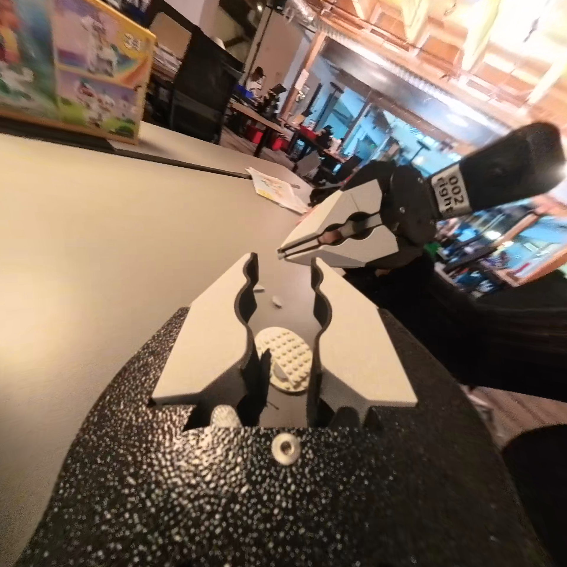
Query: Guess how far the surface at (562, 256) is from the lens. (Unit: centimeters) Digits only.
Result: 417.1
Query: Can you estimate how far the instruction booklet at (276, 191) is from the round cream lego plate at (283, 353) (centimeters)? Digits only.
Result: 47.9
Query: I need the actual distance from the table at (107, 230) to the surface at (210, 430), not the on-screen one. (Unit: centimeters) Digits only.
Result: 23.7
Query: farther from camera: the table at (107, 230) than the surface at (216, 320)? Write 1 for yes and 0 for no.
Result: 1
Query: Report the depth value at the instruction booklet at (276, 191). (Unit: centimeters) Digits only.
Result: 59.3
Query: how far away is the round cream lego plate at (283, 353) from the camera in this shot
(Unit: centimeters) Digits only.
Result: 21.2
